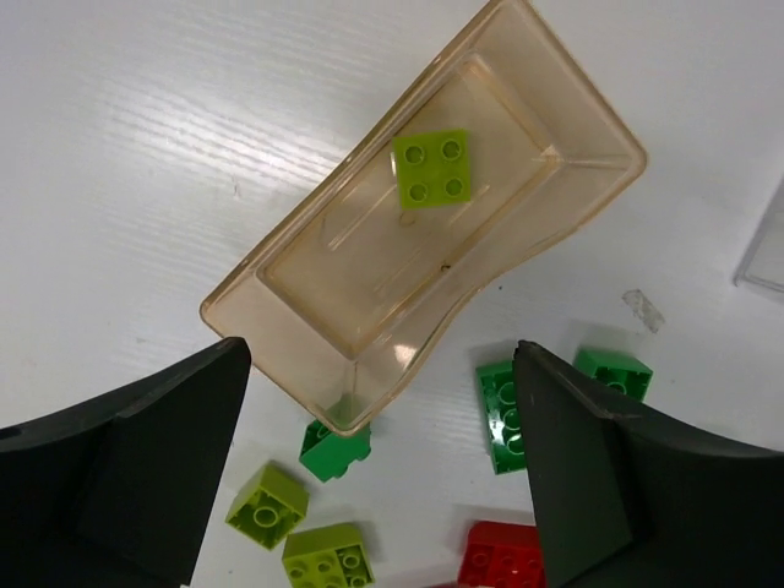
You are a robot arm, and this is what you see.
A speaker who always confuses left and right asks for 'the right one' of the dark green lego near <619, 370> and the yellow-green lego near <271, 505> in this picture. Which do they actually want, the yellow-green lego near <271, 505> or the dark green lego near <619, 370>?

the yellow-green lego

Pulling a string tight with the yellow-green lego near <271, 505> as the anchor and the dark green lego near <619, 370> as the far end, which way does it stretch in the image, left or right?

right

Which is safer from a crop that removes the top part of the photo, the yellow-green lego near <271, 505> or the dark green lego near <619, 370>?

the yellow-green lego

